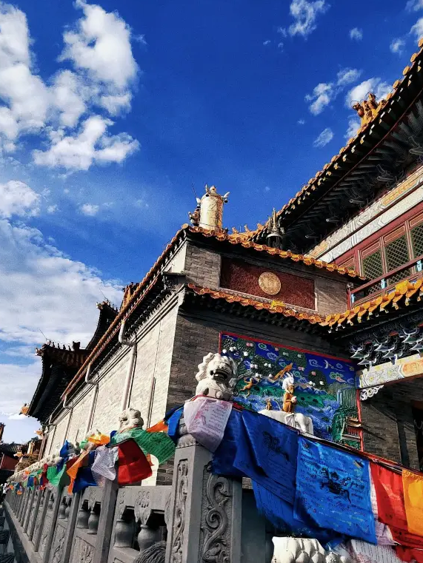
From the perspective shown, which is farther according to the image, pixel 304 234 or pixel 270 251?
pixel 304 234

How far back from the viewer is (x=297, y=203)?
1275cm

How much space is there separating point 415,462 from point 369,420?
1.31 metres

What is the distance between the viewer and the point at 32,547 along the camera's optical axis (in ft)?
25.8

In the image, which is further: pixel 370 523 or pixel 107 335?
pixel 107 335

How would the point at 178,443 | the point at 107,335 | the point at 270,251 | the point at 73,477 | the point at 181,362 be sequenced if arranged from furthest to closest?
the point at 107,335 → the point at 270,251 → the point at 181,362 → the point at 73,477 → the point at 178,443

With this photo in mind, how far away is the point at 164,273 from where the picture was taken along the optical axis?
8.98 meters

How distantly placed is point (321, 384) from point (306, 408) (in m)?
0.68

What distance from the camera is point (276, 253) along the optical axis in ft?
33.9

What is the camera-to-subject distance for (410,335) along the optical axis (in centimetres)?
820

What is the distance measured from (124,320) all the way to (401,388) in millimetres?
6771

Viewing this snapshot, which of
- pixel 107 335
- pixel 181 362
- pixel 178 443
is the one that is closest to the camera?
pixel 178 443

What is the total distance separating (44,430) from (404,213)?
32167 millimetres

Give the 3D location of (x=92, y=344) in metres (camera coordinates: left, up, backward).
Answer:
(6.63, -3.50, -24.57)

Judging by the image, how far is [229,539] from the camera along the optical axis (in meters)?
2.87

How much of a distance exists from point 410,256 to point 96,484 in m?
7.99

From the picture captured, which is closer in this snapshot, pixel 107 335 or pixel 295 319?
pixel 295 319

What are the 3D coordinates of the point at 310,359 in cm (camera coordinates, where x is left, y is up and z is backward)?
(-209, -164, -940)

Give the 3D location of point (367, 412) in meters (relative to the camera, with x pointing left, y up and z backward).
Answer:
(-3.25, -2.75, -9.37)

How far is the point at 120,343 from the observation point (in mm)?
12184

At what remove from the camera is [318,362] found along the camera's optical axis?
30.9 feet

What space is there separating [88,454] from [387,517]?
3.44m

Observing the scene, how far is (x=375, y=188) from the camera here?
11554mm
